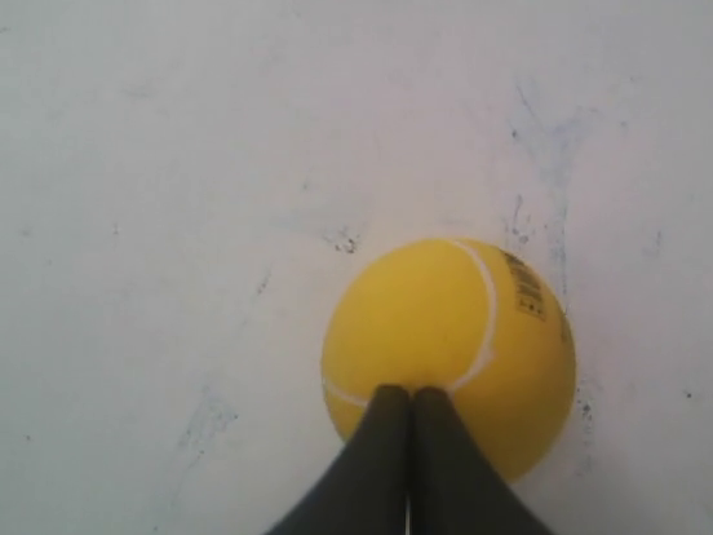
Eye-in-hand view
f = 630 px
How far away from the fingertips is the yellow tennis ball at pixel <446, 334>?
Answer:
2.6 cm.
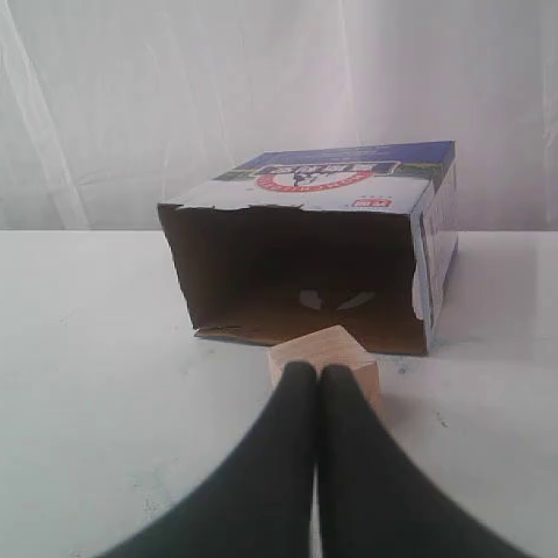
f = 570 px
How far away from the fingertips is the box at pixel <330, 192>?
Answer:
38.9 cm.
